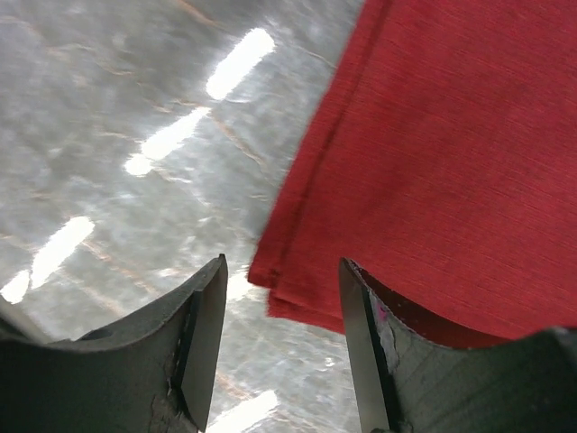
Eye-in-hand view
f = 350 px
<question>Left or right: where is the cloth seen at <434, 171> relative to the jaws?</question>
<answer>right</answer>
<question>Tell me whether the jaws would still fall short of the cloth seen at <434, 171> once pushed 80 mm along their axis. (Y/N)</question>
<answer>N</answer>
